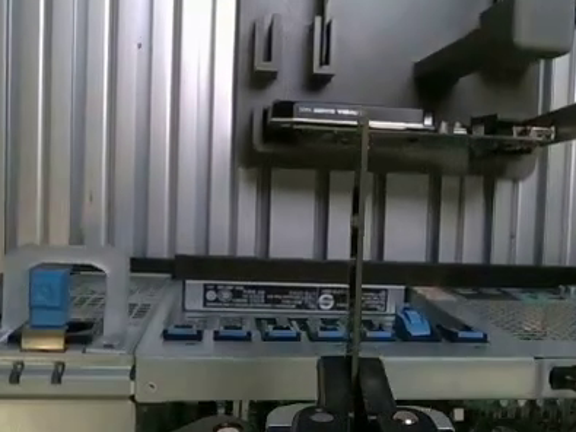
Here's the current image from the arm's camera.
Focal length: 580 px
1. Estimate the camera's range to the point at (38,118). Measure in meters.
Somewhere near 0.363m.
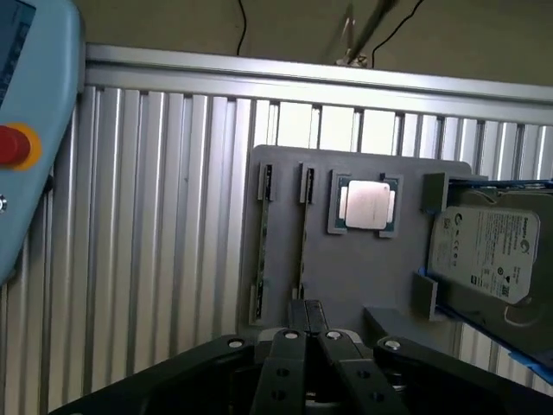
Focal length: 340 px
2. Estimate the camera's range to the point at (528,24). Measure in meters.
Somewhere near 1.166m.
